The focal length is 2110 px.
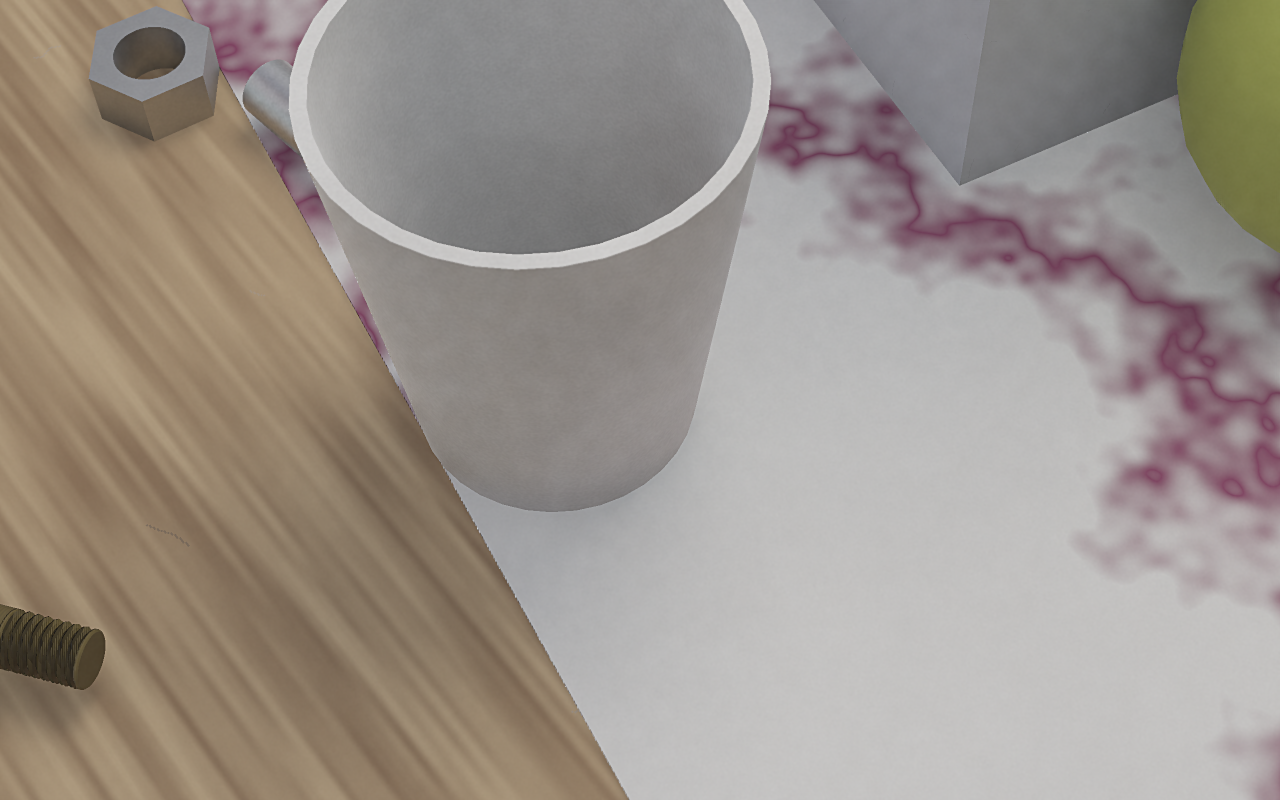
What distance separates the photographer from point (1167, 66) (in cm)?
47.0

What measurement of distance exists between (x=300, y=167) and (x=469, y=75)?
0.274 feet

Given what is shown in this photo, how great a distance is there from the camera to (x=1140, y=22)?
0.452m

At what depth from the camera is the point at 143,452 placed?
43.2 centimetres

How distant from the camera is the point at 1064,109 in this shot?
1.520ft

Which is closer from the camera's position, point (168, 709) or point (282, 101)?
point (168, 709)

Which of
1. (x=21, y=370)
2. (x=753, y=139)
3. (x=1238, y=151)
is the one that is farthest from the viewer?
(x=21, y=370)

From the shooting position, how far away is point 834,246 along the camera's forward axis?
458 millimetres

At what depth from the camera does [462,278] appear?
0.341 meters

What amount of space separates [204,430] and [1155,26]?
0.220 m

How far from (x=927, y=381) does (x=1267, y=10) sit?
9.9cm

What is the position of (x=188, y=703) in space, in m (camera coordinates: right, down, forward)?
(-0.085, 0.057, 0.399)

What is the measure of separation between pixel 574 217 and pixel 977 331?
0.290 feet

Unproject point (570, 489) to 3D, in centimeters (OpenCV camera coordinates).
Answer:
(-1.4, 1.7, 41.2)

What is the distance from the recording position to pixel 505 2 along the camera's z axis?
39.3 centimetres

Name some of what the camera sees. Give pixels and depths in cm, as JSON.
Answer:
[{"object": "nut", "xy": [144, 54], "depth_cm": 48.7}]

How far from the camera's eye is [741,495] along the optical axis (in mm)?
422

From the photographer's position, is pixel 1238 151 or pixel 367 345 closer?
pixel 1238 151
